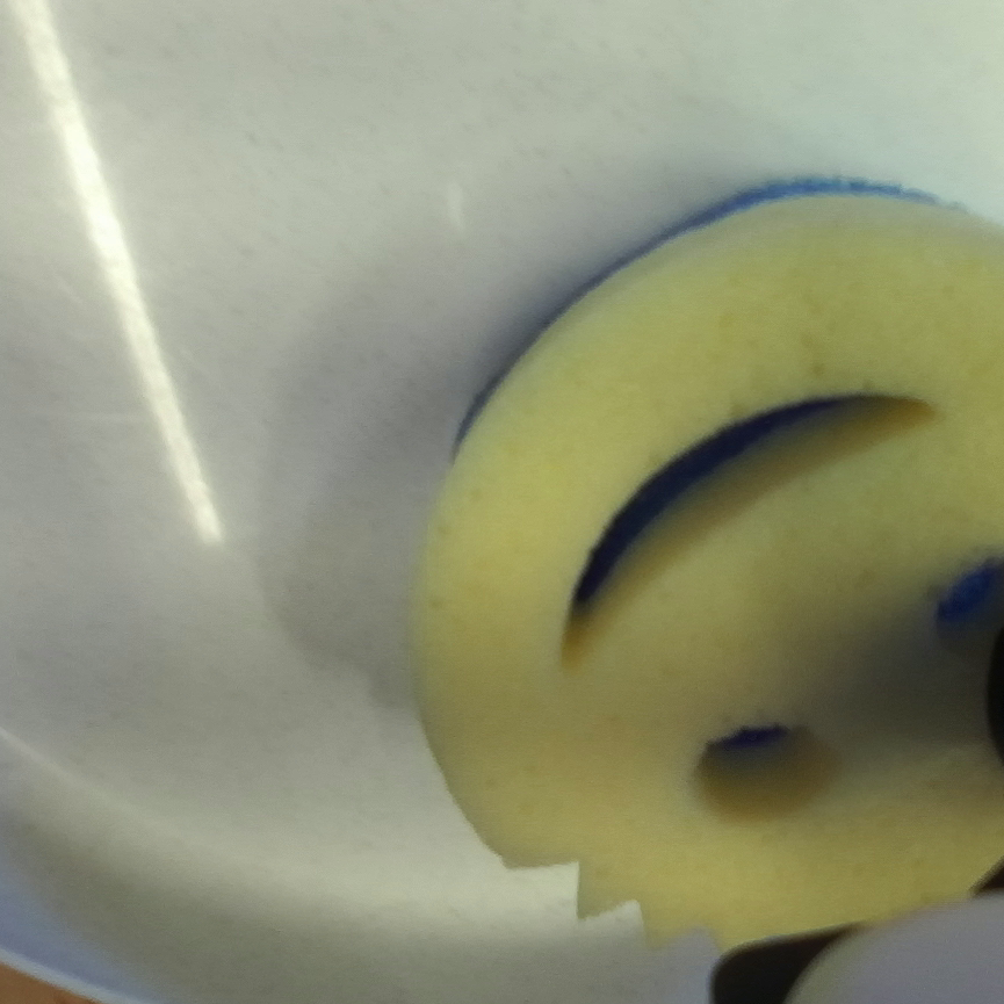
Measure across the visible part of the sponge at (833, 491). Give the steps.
True size ≈ 10.1 cm
Edges: (580, 896), (998, 228)
Size in the image = √((998 - 580)² + (896 - 228)²) = 788 px
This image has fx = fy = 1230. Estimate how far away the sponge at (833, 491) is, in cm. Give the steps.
Depth = focal length · true size / size in the image = 1230 · 10.1 / 788 = 15.8 cm
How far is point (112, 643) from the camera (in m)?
0.183
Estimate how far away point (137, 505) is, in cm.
17.4
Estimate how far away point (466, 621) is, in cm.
15.2
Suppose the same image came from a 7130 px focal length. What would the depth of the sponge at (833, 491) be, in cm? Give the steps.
Depth = focal length · true size / size in the image = 7130 · 10.1 / 788 = 91.4 cm
